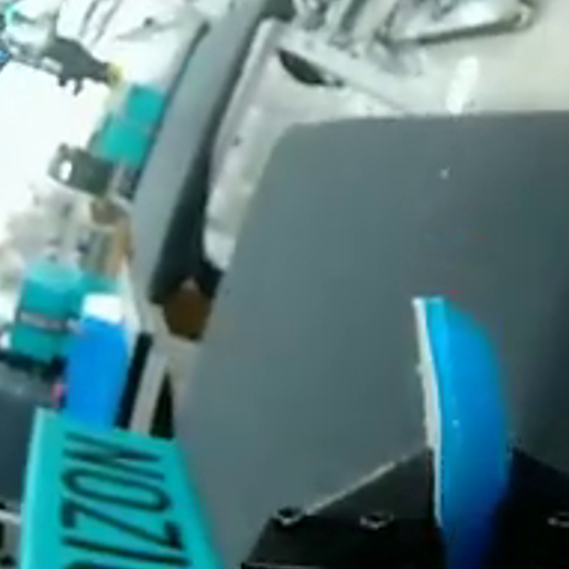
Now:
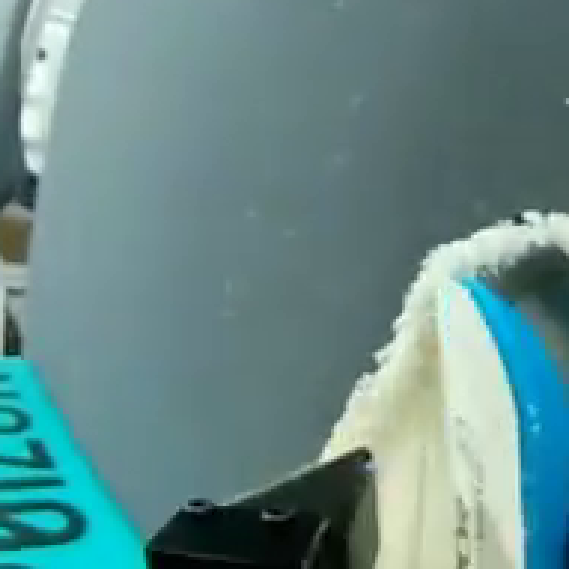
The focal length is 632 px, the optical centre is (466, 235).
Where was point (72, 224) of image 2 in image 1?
[241, 352]
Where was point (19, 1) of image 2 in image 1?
[216, 104]
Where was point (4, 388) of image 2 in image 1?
[152, 468]
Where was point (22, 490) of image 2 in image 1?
[151, 563]
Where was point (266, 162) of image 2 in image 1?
[406, 377]
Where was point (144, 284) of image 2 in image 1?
[294, 433]
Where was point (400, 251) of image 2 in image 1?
hidden
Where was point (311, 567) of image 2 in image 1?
on the gripper
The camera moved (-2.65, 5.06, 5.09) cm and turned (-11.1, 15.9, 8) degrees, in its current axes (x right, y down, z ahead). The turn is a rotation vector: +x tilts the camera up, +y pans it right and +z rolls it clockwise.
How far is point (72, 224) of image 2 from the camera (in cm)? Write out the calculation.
Match in image 1: (241, 352)
Lens distortion: too large to triangulate
Depth by eye ≈ 40.1 cm
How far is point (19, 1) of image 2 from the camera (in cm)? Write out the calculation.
Match in image 1: (216, 104)
Lens distortion: too large to triangulate
Depth by eye ≈ 85.2 cm
